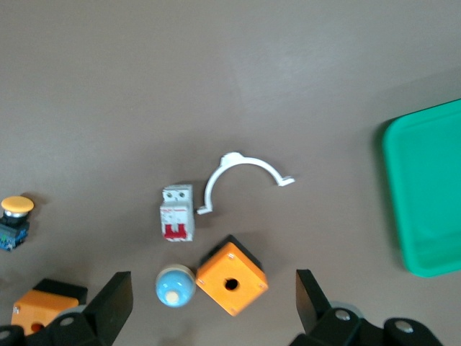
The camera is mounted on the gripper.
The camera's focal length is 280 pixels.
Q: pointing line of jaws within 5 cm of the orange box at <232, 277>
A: no
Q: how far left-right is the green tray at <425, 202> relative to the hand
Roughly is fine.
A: That's 32 cm right.
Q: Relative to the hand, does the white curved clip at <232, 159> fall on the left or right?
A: The white curved clip at <232, 159>? right.
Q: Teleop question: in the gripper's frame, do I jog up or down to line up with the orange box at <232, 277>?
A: Move the gripper down.
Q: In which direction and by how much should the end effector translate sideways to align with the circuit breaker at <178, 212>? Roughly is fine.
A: Just about 6 cm left.
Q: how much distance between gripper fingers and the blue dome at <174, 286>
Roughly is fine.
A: roughly 30 cm
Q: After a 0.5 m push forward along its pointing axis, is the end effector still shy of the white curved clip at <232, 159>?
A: no
